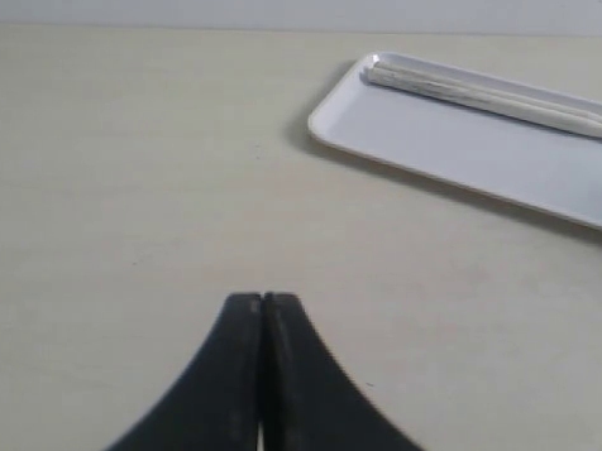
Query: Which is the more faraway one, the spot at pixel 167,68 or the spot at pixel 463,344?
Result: spot at pixel 167,68
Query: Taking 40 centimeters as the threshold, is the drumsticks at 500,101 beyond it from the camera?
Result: yes
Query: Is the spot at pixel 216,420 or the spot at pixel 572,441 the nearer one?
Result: spot at pixel 216,420
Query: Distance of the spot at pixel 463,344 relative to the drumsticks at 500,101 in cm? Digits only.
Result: 28.7
